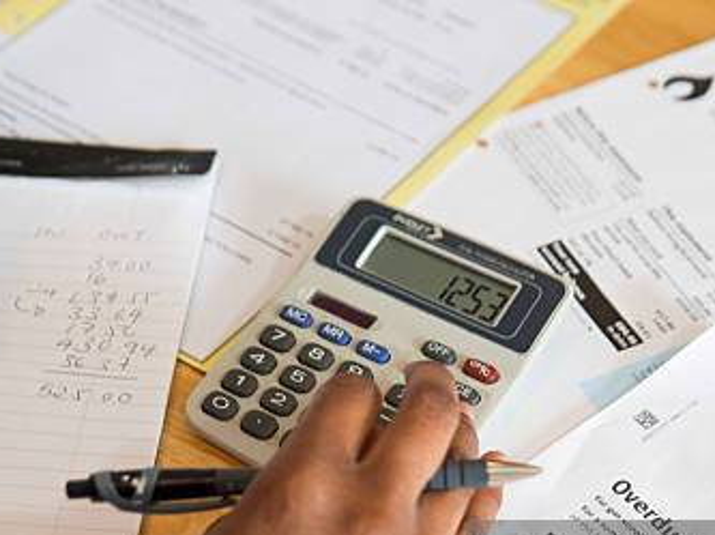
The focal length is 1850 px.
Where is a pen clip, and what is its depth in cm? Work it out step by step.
Position in the image: (149, 497)
Edge pixels: (93, 486), (235, 503)
Size in the image = √((235 - 93)² + (503 - 486)²) = 143 px
True size ≈ 4.4 cm
Depth = focal length · true size / size in the image = 1850 · 4.4 / 143 = 56.9 cm
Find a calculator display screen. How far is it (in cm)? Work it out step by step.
Position in the image: (436, 278)
Edge pixels: (368, 248), (507, 306)
Size in the image = √((507 - 368)² + (306 - 248)²) = 151 px
True size ≈ 5.4 cm
Depth = focal length · true size / size in the image = 1850 · 5.4 / 151 = 66.2 cm
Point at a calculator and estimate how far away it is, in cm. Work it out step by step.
Position in the image: (376, 325)
Edge pixels: (187, 407), (544, 273)
Size in the image = √((544 - 187)² + (407 - 273)²) = 381 px
True size ≈ 13.3 cm
Depth = focal length · true size / size in the image = 1850 · 13.3 / 381 = 64.6 cm
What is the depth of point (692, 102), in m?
0.75
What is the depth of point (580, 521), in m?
0.61
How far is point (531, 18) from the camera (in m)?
0.78
